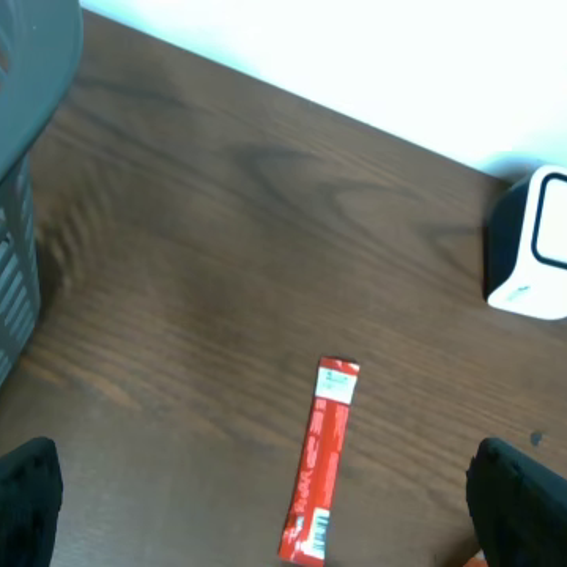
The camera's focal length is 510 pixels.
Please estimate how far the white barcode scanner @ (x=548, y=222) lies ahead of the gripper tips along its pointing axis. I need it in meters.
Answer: 0.362 m along the approach axis.
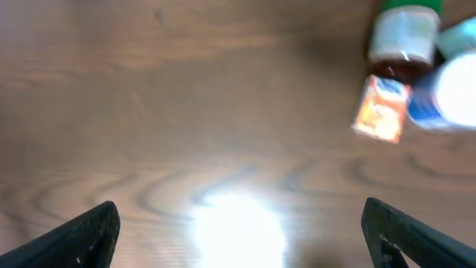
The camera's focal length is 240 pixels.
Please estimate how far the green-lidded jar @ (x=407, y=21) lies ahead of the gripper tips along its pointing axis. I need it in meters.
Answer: 0.234 m along the approach axis.
